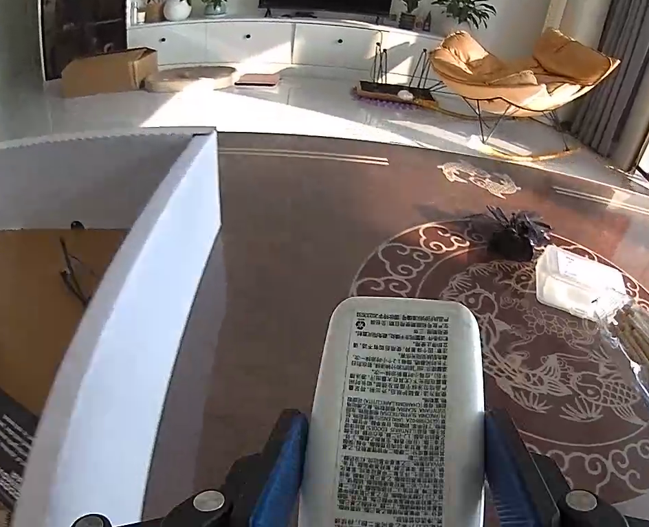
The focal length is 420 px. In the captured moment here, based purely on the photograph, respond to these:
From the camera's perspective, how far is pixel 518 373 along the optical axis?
0.961ft

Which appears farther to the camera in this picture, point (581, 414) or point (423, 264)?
point (423, 264)

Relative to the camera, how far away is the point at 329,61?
102.74 inches

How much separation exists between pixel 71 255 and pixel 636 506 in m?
0.533

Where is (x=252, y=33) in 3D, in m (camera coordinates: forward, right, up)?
(2.504, -0.524, 1.535)

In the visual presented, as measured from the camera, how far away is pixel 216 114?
2.102 meters

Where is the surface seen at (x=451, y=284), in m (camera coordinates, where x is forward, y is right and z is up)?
(0.370, 0.114, -0.018)

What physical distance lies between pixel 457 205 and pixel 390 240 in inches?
4.97

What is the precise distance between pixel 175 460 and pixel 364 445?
6.86 inches

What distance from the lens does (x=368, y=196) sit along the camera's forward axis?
0.476 m

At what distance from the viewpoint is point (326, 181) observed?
1.632 ft

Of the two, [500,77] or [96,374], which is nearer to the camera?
[96,374]

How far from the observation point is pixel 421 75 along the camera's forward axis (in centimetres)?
261.0

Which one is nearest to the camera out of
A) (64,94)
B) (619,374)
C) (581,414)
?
(581,414)

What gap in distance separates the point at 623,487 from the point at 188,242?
367 mm

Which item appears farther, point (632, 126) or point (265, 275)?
point (632, 126)

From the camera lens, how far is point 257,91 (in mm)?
2403

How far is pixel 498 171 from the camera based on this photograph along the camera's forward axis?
22.84 inches

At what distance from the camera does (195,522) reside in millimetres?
71

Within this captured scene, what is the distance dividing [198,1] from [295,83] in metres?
0.994

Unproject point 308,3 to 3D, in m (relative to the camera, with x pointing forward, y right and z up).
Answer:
(2.507, -0.176, 1.779)

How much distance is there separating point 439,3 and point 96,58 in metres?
2.275

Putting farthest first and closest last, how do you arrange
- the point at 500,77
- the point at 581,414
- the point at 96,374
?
1. the point at 500,77
2. the point at 581,414
3. the point at 96,374
